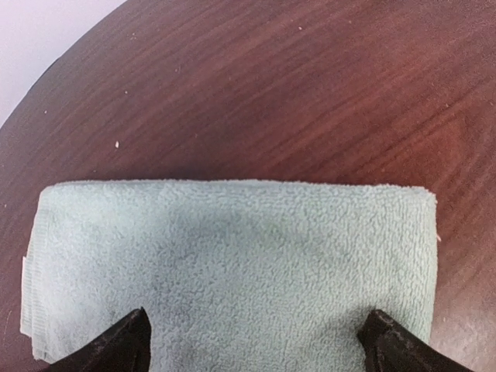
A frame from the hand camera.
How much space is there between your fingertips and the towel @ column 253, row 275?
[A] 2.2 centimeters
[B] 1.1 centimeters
[A]
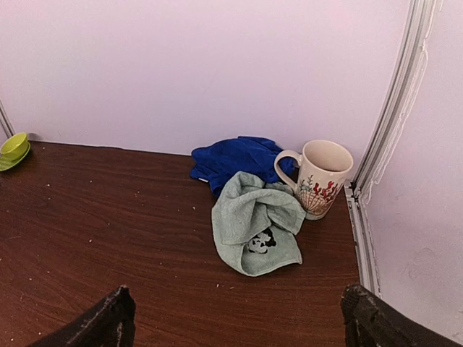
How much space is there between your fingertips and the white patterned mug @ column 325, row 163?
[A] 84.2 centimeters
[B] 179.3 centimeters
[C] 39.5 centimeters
[C]
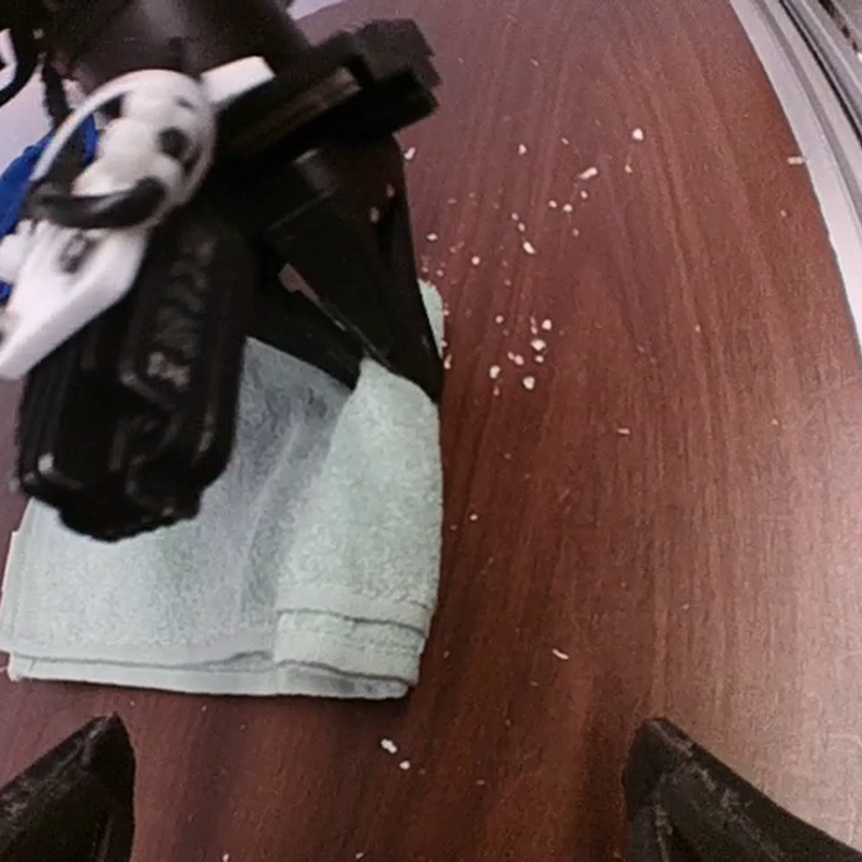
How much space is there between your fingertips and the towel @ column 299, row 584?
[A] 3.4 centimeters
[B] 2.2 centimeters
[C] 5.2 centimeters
[C]
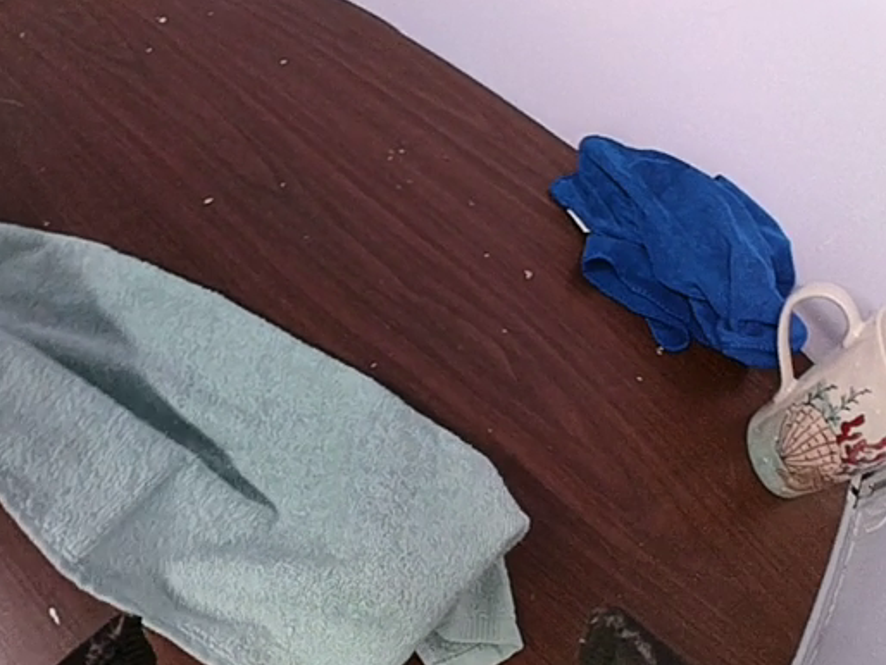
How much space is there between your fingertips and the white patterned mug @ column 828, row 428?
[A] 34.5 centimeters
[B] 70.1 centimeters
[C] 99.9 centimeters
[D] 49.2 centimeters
[A]
